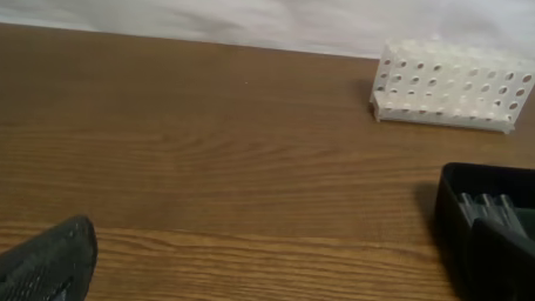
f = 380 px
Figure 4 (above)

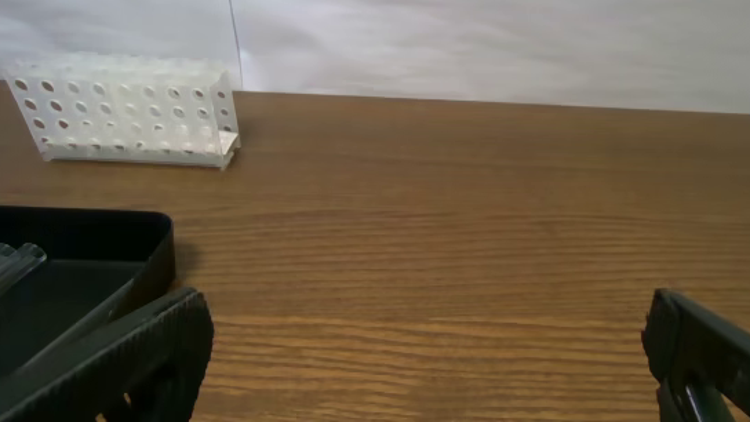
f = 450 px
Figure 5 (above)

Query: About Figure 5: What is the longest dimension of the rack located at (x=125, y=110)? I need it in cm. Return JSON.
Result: {"value_cm": 19.2}
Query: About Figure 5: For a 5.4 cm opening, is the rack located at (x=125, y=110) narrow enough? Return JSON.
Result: {"value": false}
